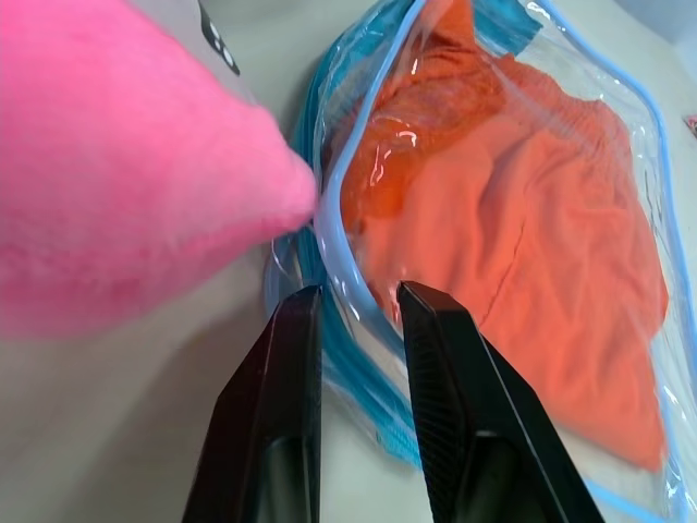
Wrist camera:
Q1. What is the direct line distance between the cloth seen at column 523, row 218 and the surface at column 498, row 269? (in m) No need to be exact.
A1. about 0.03 metres

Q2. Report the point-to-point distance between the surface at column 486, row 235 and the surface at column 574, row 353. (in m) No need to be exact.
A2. about 0.06 metres

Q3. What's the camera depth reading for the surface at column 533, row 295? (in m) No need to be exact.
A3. about 0.16 metres

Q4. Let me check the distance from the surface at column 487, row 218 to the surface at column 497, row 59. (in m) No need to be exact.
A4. about 0.09 metres

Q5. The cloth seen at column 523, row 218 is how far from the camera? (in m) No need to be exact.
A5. about 0.17 metres

